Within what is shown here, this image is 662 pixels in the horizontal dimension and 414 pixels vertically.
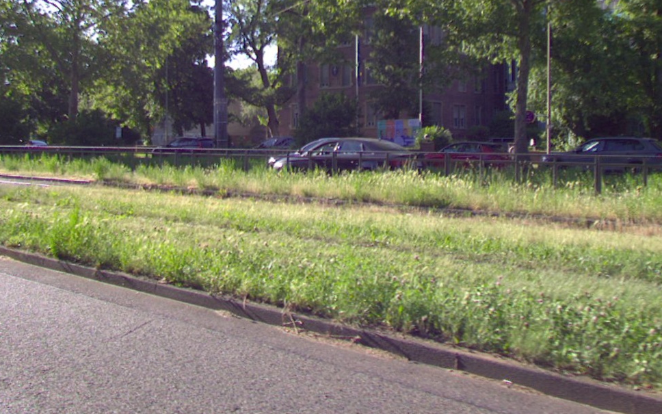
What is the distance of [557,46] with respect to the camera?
127 ft

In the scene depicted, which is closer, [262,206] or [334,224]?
[334,224]

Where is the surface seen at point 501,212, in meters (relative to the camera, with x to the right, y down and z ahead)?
(2.79, 0.06, 11.63)

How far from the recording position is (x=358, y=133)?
1028 inches

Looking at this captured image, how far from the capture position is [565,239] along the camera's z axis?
9088mm

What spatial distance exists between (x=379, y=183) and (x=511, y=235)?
3945mm

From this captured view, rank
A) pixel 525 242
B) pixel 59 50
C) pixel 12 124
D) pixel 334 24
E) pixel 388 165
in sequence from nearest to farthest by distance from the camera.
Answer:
pixel 525 242, pixel 388 165, pixel 334 24, pixel 59 50, pixel 12 124

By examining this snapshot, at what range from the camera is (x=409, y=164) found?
13776mm

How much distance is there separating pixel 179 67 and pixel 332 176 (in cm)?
4187

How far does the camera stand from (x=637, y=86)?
132ft

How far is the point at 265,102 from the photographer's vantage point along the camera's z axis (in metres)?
65.2

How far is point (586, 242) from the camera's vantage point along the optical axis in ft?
28.5

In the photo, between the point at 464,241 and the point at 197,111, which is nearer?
the point at 464,241

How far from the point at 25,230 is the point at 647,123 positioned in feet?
146

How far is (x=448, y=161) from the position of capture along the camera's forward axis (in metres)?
13.7

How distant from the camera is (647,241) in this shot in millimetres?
8862

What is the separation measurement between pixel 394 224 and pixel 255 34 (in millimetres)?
51903

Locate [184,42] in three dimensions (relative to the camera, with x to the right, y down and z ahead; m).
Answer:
(-12.18, -13.21, 54.74)

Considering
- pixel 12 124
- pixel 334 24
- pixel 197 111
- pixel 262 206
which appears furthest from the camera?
pixel 197 111

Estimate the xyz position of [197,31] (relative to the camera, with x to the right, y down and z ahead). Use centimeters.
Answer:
(-1117, -1417, 5526)

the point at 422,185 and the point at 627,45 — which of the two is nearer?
the point at 422,185

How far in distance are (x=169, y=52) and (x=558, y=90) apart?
2566 centimetres

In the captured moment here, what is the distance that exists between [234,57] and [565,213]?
4790cm
